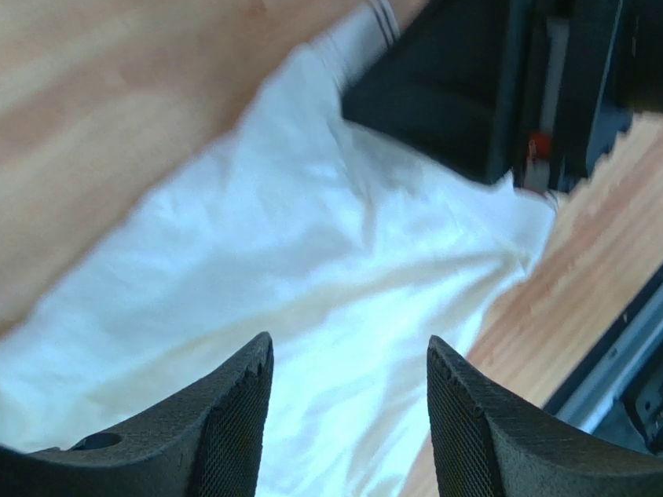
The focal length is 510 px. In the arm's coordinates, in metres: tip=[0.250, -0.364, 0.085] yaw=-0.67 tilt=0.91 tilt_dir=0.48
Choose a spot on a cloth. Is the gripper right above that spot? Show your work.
Cloth: pixel (314, 239)
Where the gripper would land: (266, 314)
Error right in the picture ≈ 0.022 m
Error up in the picture ≈ 0.032 m
Picture right, in the arm's axes = (cos(yaw), sin(yaw)) = (cos(-0.67), sin(-0.67)) = (0.784, -0.621)
Picture up, in the arm's axes = (-sin(yaw), cos(yaw)) = (0.621, 0.784)
Move = error right · picture right + error up · picture up = 0.022 · (0.784, -0.621) + 0.032 · (0.621, 0.784) = (0.037, 0.011) m
Goal = tip + move = (0.250, -0.364) + (0.037, 0.011) = (0.287, -0.353) m
Length of the move = √(0.037² + 0.011²) = 0.039 m
Lined up (within 0.02 m)? 0.039 ≥ 0.02, so no
